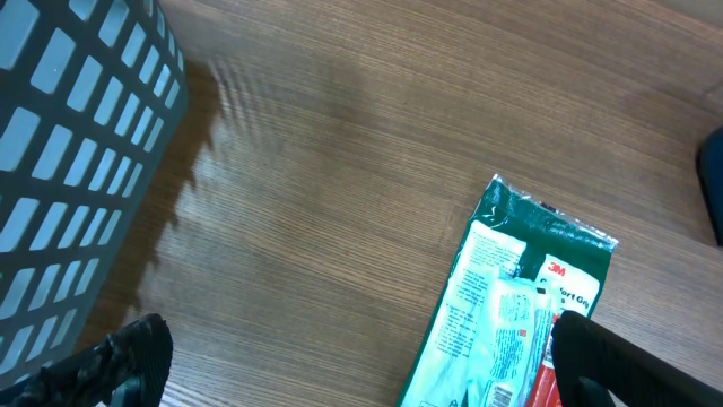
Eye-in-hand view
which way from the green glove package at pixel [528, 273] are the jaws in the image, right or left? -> left
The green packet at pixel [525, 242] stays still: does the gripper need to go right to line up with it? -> Yes.
